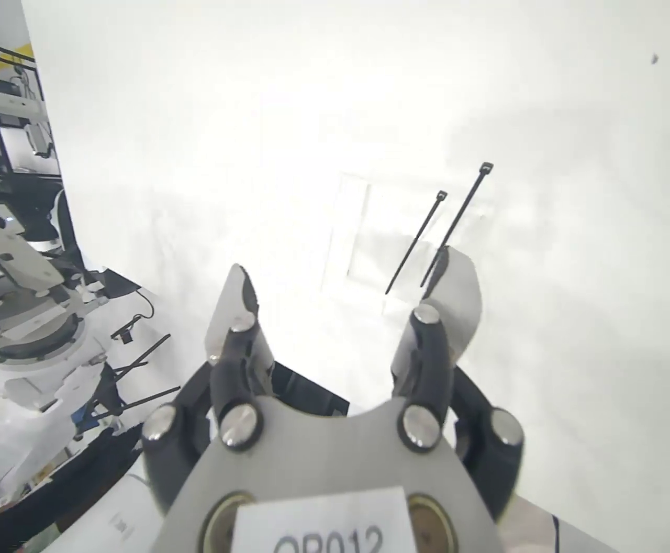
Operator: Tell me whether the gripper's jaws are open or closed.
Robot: Open
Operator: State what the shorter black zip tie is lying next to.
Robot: It is lying next to a longer black zip tie.
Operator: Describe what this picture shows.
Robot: A two-fingered robot gripper hovers over a white surface with a clear, flat, see-through item and two thin black zip ties on it, while other robotic equipment is visible at the left.
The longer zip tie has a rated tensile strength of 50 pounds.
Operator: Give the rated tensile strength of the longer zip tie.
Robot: 50 pounds
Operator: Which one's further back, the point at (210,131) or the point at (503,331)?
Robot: The point at (210,131).
